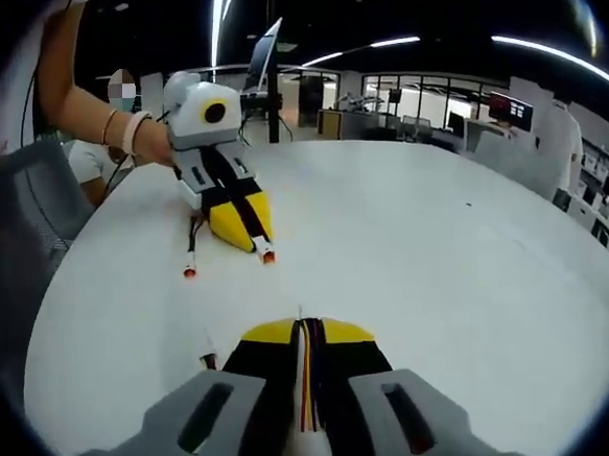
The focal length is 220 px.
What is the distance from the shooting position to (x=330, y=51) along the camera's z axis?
4.26m

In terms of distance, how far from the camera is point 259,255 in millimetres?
181

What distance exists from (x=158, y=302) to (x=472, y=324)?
23.2 centimetres

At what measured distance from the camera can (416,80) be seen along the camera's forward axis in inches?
170.88

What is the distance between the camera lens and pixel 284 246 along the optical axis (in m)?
0.20

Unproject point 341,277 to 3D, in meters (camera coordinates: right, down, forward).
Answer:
(0.028, 0.038, 0.165)

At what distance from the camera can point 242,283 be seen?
0.510ft

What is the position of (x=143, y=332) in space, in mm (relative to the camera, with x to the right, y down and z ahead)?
(-106, 70, 106)

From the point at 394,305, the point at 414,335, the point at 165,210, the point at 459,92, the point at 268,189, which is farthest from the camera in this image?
the point at 459,92

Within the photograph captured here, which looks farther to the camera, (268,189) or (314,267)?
(268,189)

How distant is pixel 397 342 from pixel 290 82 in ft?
20.36

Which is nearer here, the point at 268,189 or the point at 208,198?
the point at 208,198

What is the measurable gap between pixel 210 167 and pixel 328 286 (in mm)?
177

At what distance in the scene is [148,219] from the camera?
229 millimetres

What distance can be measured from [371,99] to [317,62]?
2.00m

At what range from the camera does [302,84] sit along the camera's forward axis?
194.70 inches

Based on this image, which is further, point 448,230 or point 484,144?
point 484,144

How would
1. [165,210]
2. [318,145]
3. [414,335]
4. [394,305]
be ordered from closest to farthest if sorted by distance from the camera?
1. [414,335]
2. [394,305]
3. [165,210]
4. [318,145]

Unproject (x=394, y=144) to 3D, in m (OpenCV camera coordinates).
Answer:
(0.341, -0.316, 0.747)

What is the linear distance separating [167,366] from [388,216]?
0.26m

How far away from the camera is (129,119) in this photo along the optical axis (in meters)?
0.19

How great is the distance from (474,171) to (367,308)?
68.8 centimetres

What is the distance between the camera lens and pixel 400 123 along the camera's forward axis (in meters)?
4.39
